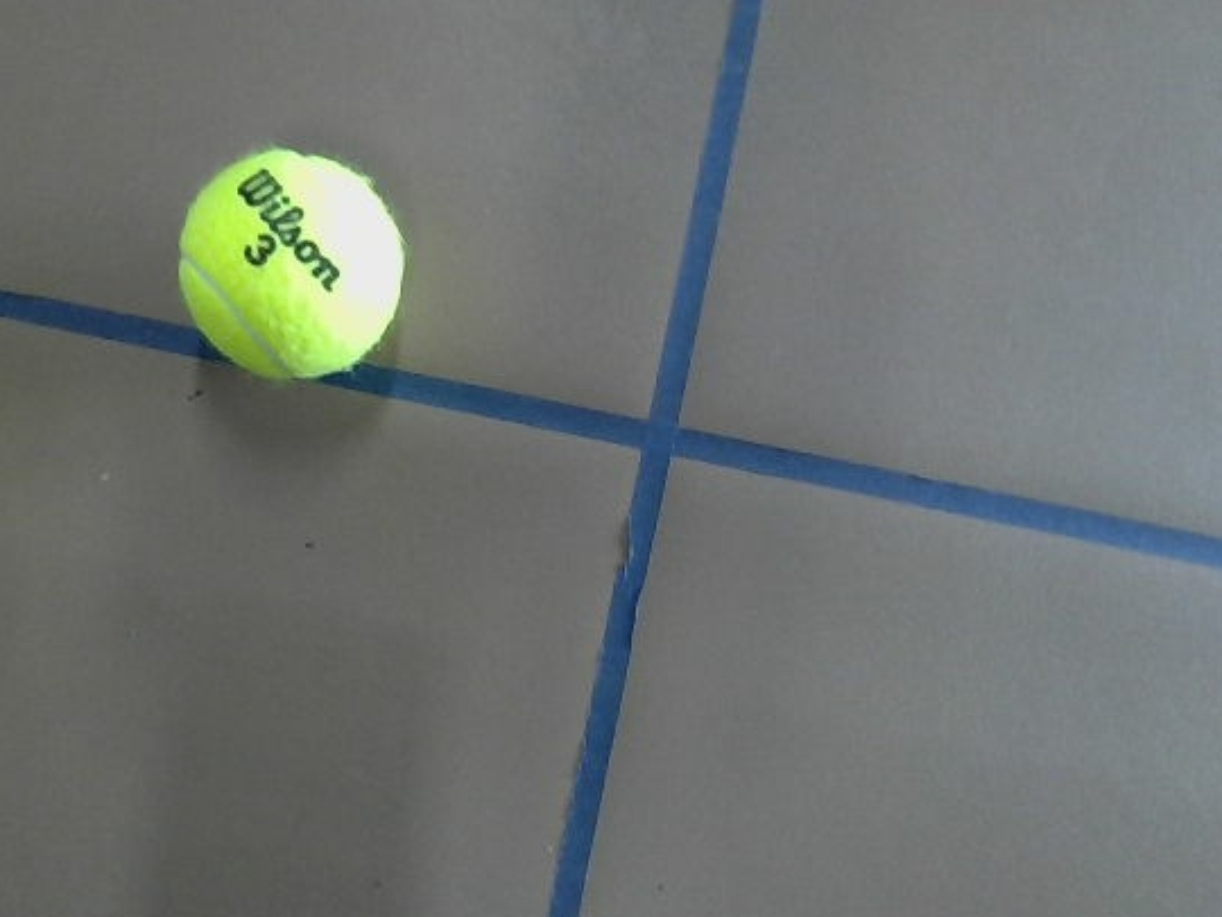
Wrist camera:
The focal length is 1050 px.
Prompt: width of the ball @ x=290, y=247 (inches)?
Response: 2.6 in

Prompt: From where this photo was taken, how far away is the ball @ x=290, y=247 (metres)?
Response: 0.298 m

